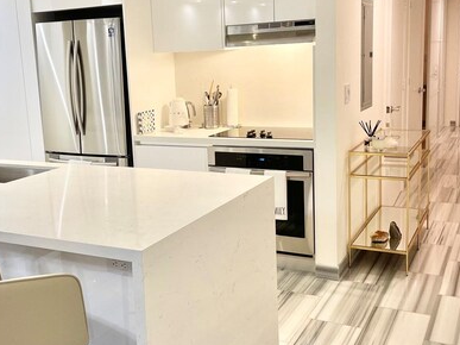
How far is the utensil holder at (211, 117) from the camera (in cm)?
452.3
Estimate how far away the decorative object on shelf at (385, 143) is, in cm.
375.2
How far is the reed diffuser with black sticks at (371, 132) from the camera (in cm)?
389.8
